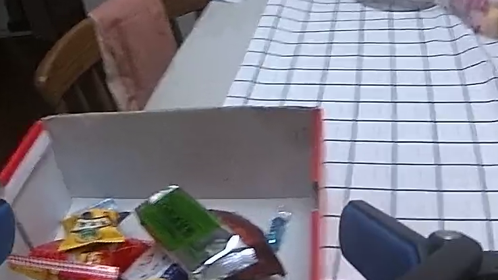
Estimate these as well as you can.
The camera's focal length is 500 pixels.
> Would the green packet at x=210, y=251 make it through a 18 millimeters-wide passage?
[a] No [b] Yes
a
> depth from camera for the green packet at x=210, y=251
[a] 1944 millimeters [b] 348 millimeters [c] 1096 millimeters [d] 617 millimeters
b
